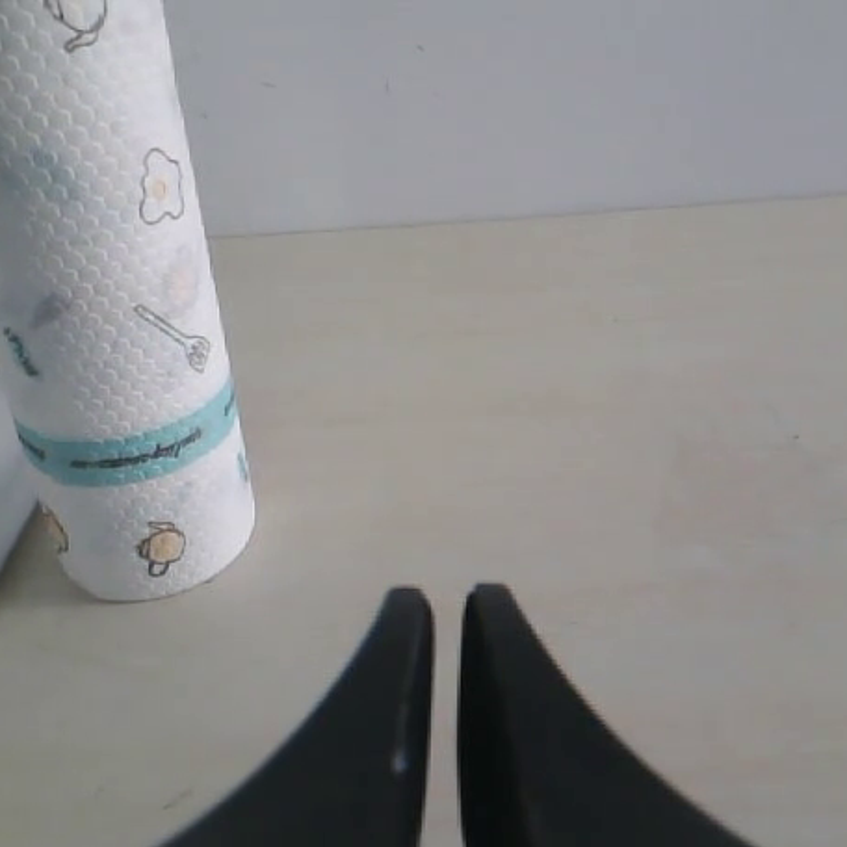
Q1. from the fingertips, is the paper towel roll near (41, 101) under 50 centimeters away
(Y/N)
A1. Y

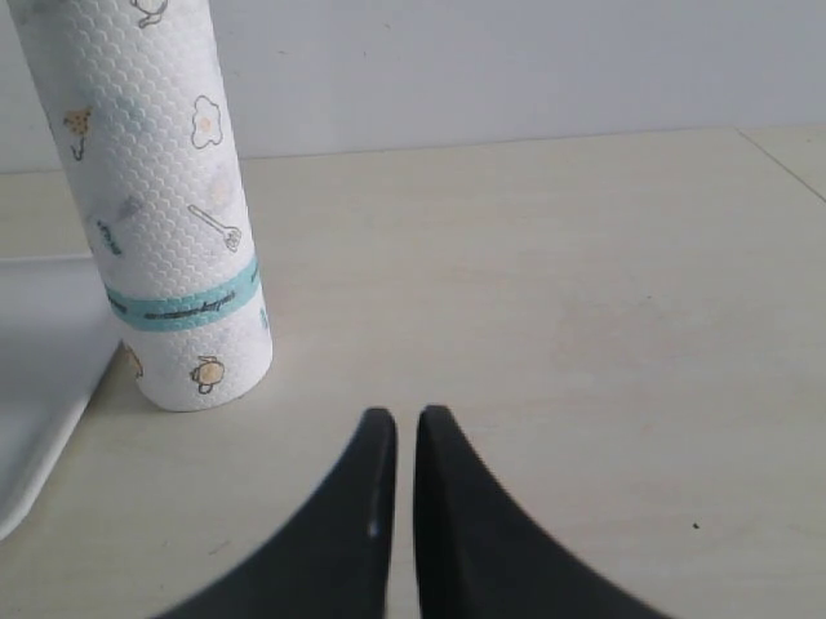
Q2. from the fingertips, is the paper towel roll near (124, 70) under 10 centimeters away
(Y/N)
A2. N

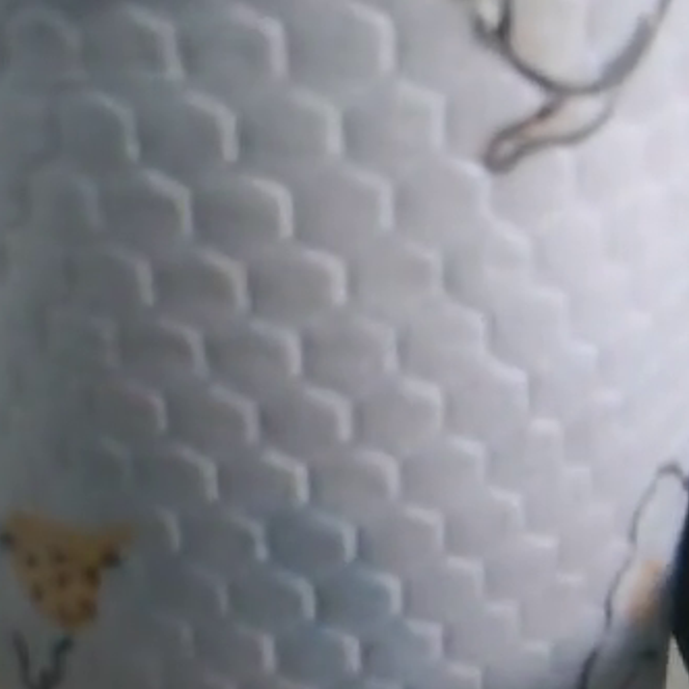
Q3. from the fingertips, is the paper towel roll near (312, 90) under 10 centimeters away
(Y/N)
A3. Y

